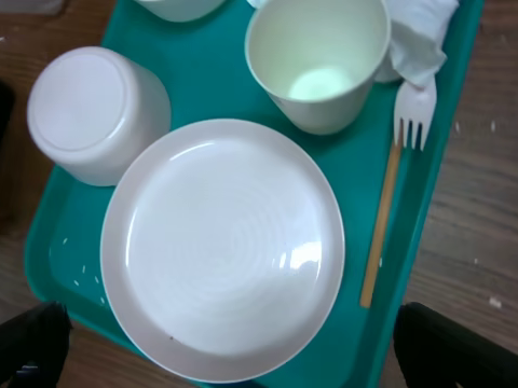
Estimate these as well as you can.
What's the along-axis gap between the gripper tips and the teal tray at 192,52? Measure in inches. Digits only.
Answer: 10.4
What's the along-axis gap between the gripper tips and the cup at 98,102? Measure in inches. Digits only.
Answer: 7.7
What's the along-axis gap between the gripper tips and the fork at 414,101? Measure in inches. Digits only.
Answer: 6.5
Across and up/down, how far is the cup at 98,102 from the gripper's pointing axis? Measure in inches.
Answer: left by 4.0 and up by 0.9
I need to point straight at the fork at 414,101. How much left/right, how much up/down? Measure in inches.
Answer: right by 4.8 and up by 1.2
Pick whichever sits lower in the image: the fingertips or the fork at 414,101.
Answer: the fingertips
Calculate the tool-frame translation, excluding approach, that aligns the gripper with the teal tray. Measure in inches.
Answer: left by 1.4 and up by 2.2
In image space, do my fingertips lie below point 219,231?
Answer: yes
